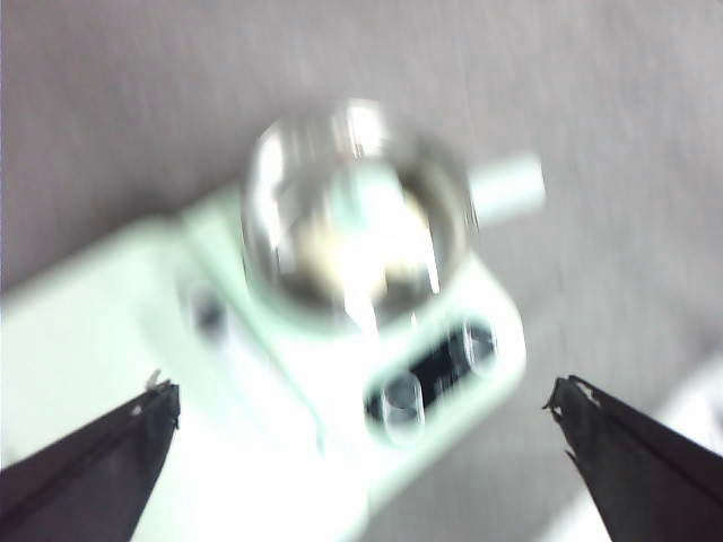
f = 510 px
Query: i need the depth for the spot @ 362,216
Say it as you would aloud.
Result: thirty centimetres
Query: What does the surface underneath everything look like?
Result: It is a plain, greyish-brown surface that looks blurry from here.
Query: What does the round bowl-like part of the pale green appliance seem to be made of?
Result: It seems to be made of shiny metal, possibly stainless steel.
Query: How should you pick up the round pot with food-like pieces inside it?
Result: I should grip it by its pale handle and keep it level so that nothing inside spills out.
